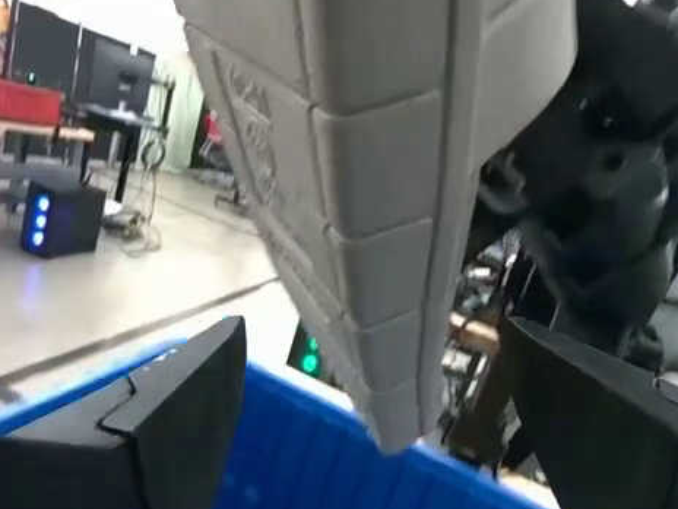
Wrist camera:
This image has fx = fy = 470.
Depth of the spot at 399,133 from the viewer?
0.084 m, roughly.
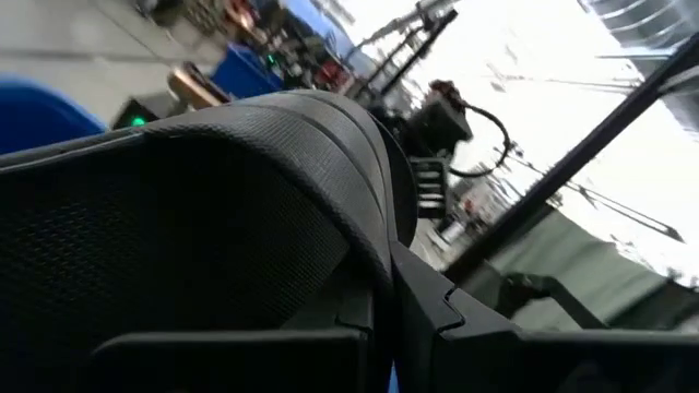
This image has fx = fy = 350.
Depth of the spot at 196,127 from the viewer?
0.078 m, roughly.
